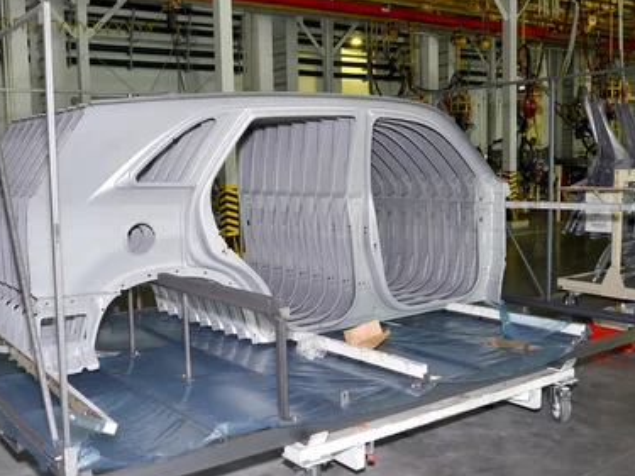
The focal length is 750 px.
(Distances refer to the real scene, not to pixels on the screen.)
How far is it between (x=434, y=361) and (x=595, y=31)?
14.3 meters

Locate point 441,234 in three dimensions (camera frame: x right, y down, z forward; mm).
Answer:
(895, -24, 5524)

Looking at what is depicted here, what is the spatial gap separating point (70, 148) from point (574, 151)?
25.5 meters

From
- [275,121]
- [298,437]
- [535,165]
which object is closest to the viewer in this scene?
[298,437]

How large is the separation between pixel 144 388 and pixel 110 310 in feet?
7.29

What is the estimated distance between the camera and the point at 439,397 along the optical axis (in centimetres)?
366

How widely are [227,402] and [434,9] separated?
12.2 metres

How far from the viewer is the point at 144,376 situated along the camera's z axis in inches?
157

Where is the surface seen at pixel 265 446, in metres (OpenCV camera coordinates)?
(-0.22, 0.86, 3.11)

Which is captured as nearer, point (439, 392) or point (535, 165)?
point (439, 392)

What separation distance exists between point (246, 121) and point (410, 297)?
6.39 ft

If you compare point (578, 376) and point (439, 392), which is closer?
point (439, 392)

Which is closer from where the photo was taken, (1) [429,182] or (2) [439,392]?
(2) [439,392]

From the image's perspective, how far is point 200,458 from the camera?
2.90 m

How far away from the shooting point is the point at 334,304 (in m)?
4.73

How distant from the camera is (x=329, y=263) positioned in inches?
189

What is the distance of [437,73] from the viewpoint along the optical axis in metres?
17.5

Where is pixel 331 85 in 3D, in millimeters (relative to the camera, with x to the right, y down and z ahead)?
(305, -3519, 17451)

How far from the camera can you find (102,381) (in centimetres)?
392

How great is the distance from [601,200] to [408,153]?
2.64m

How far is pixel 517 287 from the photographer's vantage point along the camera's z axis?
338 inches

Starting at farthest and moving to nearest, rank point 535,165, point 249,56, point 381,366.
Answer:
point 535,165
point 249,56
point 381,366

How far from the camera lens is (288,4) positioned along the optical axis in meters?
12.1
